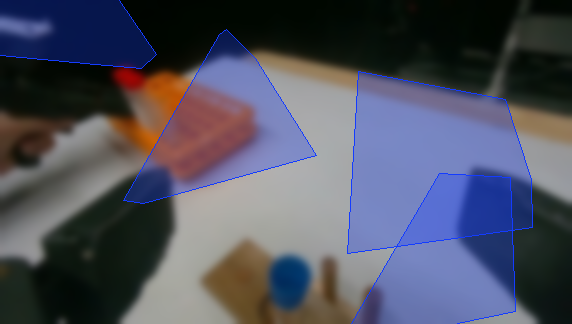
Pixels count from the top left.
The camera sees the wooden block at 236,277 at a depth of 15 cm.
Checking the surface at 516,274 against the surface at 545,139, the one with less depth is the surface at 516,274.
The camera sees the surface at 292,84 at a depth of 52 cm.
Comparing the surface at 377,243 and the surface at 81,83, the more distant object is the surface at 81,83.
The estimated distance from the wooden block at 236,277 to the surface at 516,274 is 12 cm.
